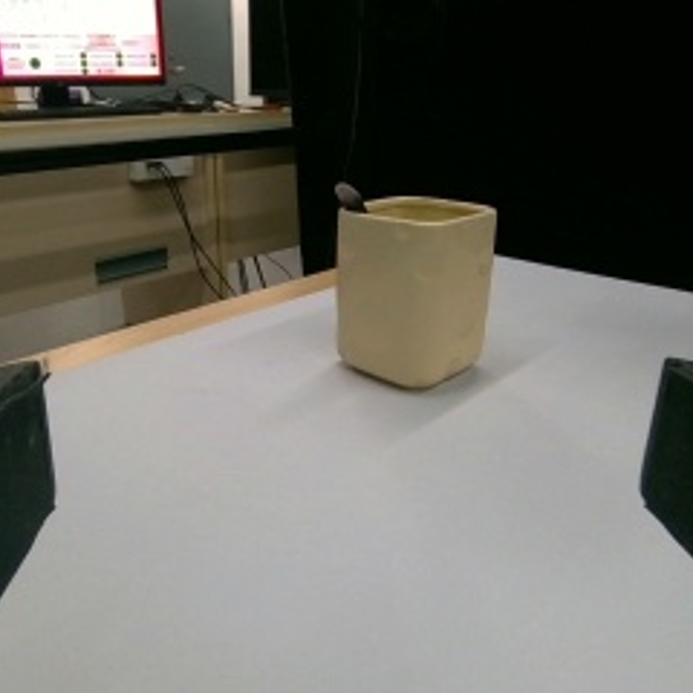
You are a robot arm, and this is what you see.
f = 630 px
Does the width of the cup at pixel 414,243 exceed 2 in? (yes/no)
Yes
